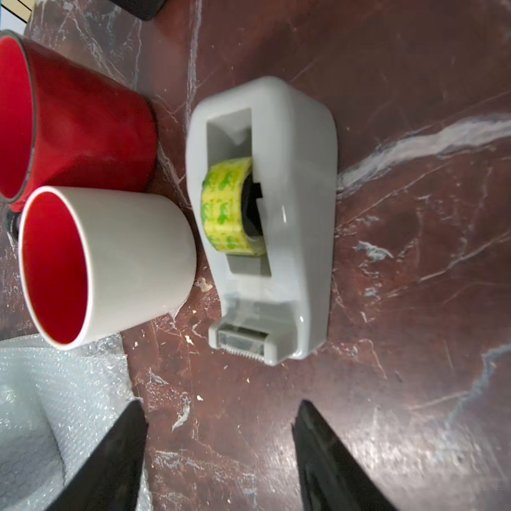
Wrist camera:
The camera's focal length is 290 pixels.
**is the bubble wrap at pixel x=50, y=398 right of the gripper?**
no

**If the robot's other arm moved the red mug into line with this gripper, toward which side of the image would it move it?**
right

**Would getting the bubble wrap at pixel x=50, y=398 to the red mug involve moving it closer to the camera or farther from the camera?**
closer

